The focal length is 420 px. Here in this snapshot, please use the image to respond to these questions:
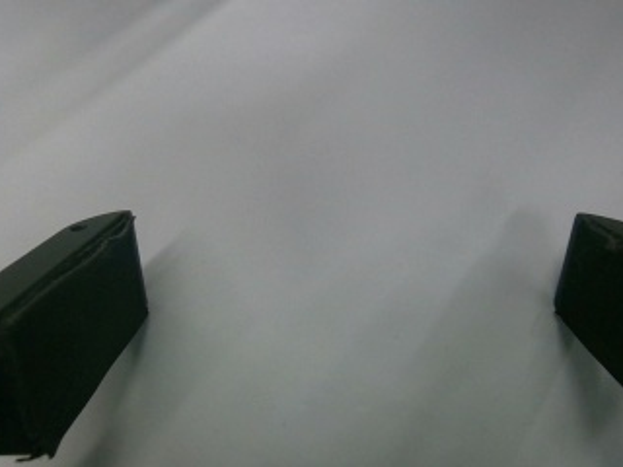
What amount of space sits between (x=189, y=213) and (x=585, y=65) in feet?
0.405

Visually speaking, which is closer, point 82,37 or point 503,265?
point 503,265

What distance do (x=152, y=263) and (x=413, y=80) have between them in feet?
0.288

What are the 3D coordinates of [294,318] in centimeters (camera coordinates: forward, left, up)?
(9.6, 0.4, -1.9)

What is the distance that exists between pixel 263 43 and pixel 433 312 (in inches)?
3.65

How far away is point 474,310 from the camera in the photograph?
9.6cm

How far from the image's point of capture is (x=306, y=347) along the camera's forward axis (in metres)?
0.094

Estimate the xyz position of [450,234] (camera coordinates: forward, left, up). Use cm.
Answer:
(10.4, -3.4, 0.0)

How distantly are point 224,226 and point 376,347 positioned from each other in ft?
0.152

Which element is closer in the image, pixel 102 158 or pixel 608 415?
pixel 608 415

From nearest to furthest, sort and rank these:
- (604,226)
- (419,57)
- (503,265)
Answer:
(604,226) → (503,265) → (419,57)

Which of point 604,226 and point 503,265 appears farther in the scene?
point 503,265

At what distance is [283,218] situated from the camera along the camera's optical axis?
0.106m

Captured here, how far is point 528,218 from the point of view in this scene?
105mm

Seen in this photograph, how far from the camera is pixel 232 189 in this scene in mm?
109

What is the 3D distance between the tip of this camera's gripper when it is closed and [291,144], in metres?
0.032

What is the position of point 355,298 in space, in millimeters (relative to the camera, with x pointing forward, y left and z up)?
(98, -10, -15)

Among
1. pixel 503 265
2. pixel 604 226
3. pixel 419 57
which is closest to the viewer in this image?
pixel 604 226

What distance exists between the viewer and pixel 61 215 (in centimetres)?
10.7

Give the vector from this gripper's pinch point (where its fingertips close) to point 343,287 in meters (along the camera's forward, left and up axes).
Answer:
(-0.012, 0.006, -0.010)

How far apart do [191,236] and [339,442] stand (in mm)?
58

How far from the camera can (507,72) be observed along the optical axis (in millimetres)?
124

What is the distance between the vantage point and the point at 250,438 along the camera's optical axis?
0.284 feet

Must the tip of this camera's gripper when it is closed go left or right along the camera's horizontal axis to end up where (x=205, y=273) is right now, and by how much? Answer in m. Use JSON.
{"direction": "left", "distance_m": 0.038}

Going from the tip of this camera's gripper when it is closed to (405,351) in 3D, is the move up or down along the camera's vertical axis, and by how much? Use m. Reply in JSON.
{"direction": "down", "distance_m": 0.024}

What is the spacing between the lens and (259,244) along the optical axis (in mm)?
103
